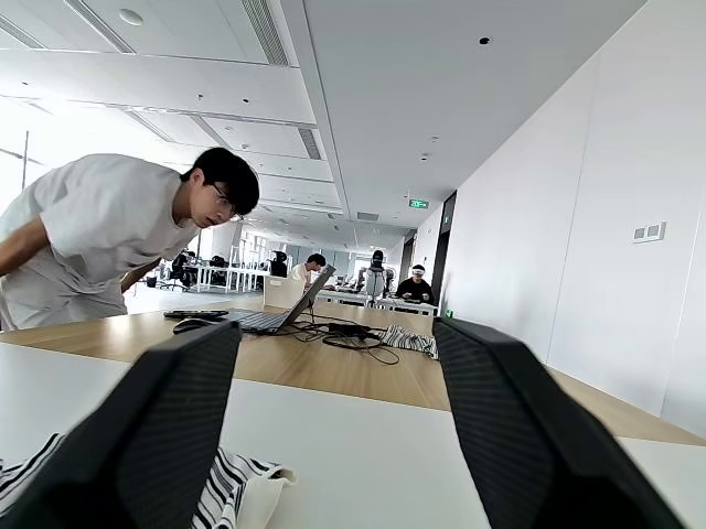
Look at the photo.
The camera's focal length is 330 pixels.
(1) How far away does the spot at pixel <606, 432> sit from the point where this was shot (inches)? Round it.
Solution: around 2 in
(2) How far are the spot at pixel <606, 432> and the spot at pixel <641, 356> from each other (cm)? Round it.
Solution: around 150 cm
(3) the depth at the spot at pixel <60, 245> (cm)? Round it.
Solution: around 83 cm
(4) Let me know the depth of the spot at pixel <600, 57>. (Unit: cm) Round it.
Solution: around 163 cm
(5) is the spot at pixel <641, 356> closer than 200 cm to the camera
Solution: yes
